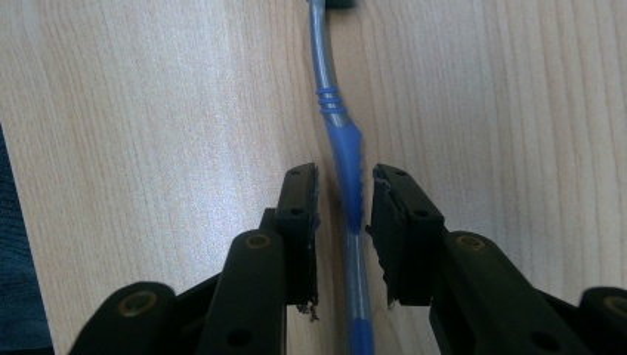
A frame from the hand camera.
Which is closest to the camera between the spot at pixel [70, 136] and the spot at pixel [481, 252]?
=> spot at pixel [481, 252]
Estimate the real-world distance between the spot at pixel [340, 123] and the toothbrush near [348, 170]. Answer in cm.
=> 1.6
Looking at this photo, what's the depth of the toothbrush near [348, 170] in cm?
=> 10.8
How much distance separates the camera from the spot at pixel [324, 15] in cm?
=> 11.0
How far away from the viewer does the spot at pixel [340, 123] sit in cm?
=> 10.9
